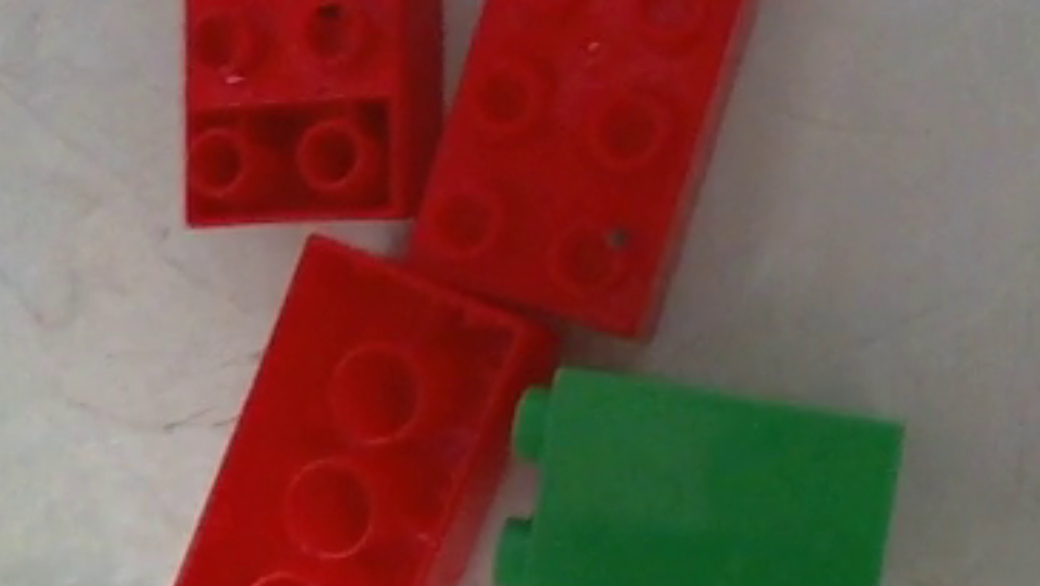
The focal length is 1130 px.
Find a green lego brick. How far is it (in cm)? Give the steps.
Position in the image: (704, 533)
Opposite edges: (537, 505), (880, 568)
Apparent span = √((880 - 537)² + (568 - 505)²) = 349 px
Physical span ≈ 3.8 cm
Distance = focal length × physical span / apparent span = 1130 × 3.8 / 349 = 12.3 cm
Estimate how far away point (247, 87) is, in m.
0.150
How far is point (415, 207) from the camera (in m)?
0.149
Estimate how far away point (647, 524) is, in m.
0.125
